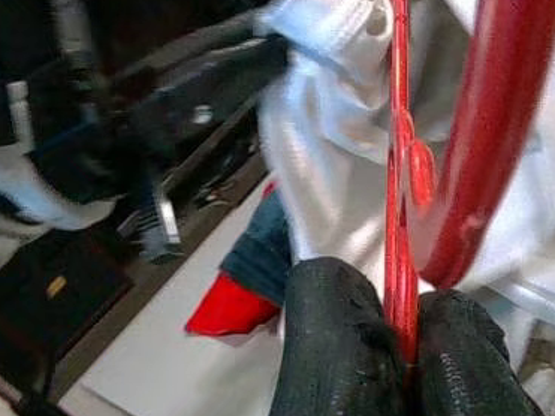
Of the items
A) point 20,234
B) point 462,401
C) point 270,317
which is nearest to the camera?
point 462,401

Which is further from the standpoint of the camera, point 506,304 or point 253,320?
point 253,320

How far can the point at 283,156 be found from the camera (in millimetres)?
246

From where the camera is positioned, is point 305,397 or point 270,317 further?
point 270,317

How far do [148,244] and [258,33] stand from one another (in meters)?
0.09

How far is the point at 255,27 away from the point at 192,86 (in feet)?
0.10

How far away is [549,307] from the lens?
0.22 meters

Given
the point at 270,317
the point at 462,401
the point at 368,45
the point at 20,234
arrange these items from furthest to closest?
the point at 270,317, the point at 20,234, the point at 368,45, the point at 462,401

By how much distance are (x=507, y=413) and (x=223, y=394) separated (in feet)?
1.42

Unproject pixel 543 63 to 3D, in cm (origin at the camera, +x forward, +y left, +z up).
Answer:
(5.4, -2.4, 1.3)

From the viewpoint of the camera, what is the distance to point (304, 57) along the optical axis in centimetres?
22.0

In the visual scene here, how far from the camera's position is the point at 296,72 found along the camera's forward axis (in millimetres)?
231

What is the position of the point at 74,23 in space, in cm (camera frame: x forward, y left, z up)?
(22.8, 7.3, 6.7)

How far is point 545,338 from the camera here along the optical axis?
0.25 m

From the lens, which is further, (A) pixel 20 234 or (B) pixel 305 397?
(A) pixel 20 234

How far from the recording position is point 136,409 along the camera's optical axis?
572 millimetres

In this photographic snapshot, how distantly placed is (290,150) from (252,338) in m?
0.29

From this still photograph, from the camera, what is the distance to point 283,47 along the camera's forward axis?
0.736ft

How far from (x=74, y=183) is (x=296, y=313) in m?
0.18

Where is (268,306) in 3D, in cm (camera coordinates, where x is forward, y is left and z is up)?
(50.7, 0.7, -8.2)

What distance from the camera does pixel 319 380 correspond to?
0.07 metres

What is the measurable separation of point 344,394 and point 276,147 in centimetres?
19.1

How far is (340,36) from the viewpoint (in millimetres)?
196
